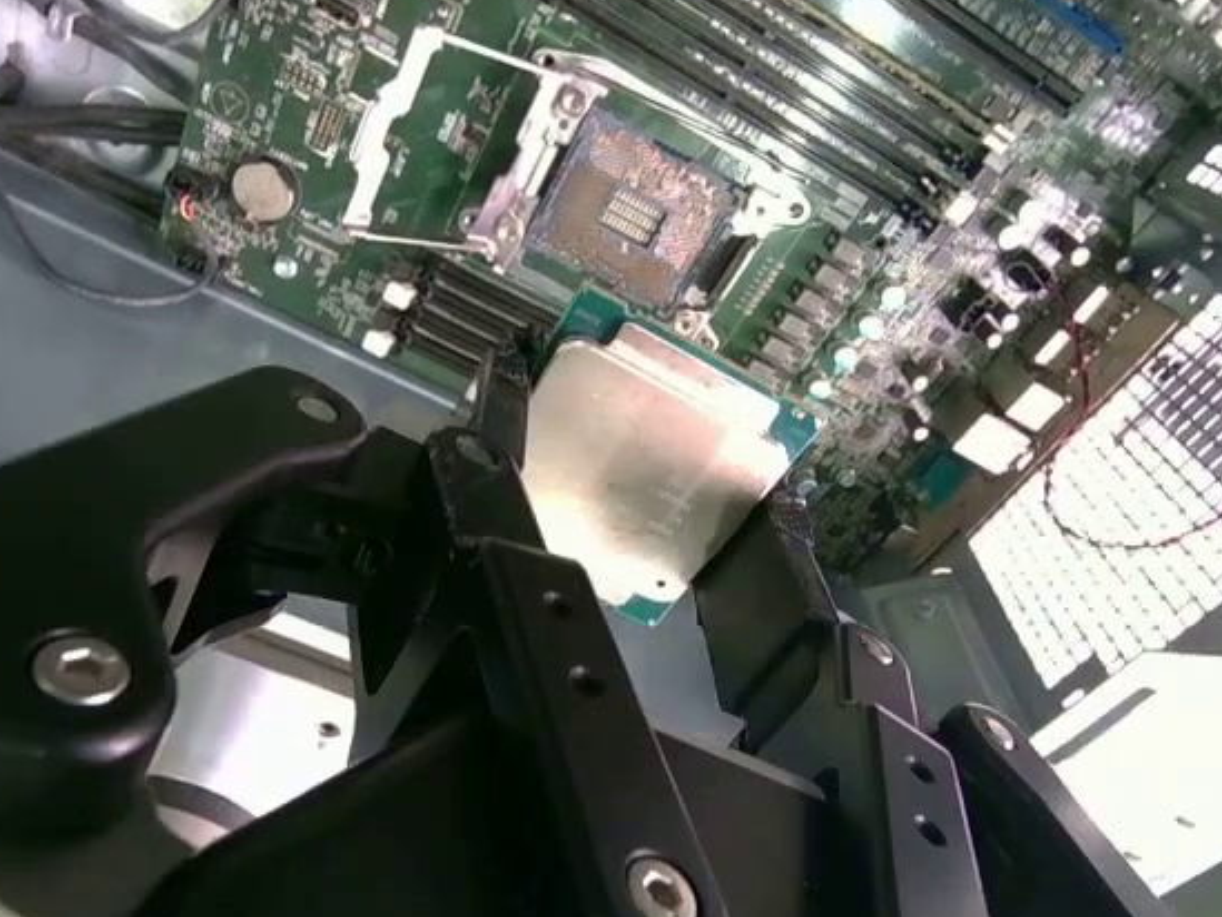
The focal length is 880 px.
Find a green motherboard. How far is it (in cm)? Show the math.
Location: (835, 185)
Opposite edges: (225, 275), (1116, 275)
Apparent span = 1116 − 225 = 891 px
Physical span ≈ 31.2 cm
Depth = focal length × physical span / apparent span = 880 × 31.2 / 891 = 30.8 cm
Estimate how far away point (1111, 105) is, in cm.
27.3
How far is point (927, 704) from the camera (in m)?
0.279
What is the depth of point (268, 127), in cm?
28.6
